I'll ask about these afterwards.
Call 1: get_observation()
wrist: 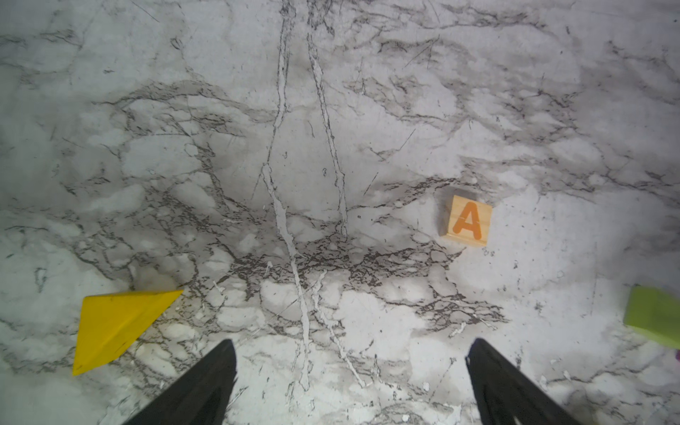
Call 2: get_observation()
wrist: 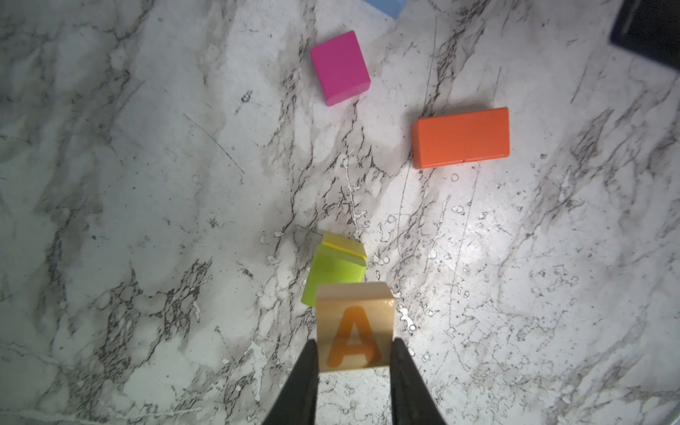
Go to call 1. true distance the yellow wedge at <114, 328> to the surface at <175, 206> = 3 inches.
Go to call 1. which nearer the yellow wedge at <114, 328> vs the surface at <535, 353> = The yellow wedge at <114, 328>.
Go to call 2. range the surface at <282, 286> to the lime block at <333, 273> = 3 inches.
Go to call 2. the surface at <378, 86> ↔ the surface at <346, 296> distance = 5 inches.
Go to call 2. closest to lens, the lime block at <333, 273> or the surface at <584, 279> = The lime block at <333, 273>.
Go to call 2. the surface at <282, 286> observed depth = 7 inches.
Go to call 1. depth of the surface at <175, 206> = 7 inches.
